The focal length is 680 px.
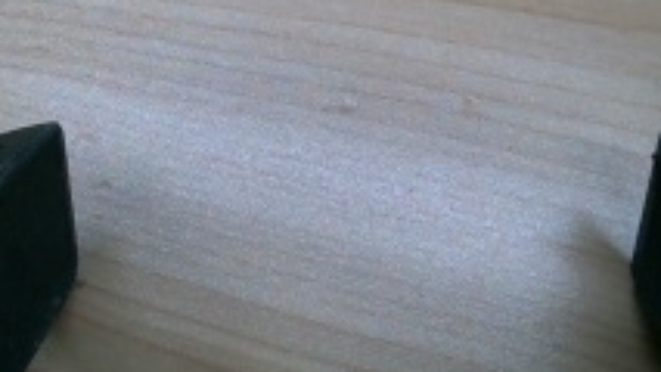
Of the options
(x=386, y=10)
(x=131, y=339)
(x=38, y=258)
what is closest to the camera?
(x=38, y=258)

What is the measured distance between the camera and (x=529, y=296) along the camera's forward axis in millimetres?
102

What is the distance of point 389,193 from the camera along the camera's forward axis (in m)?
0.11

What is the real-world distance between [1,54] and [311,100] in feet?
0.18

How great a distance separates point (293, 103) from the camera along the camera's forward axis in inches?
4.42

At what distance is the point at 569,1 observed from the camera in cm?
12.3

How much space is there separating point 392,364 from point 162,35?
0.07 meters

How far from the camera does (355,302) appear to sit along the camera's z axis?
0.10 meters

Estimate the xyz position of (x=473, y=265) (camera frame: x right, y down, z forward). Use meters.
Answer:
(0.021, 0.012, 0.103)

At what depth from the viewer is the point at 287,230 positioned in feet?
0.34

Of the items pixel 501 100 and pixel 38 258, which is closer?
pixel 38 258

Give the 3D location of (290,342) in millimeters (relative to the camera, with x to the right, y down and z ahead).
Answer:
(-6, 22, 98)

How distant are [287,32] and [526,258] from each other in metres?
0.06

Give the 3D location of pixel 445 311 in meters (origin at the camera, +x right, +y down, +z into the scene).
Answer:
(0.016, 0.018, 0.100)

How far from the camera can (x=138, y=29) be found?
11.7cm

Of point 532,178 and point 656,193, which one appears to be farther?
point 532,178

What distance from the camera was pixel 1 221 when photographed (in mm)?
66

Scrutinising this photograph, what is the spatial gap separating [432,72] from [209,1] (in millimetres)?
42

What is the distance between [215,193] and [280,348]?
0.03m

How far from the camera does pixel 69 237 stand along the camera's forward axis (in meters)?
0.09

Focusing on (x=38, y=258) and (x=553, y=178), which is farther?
(x=553, y=178)

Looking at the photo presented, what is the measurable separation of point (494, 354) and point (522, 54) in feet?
0.17

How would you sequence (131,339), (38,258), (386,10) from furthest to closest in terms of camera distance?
1. (386,10)
2. (131,339)
3. (38,258)
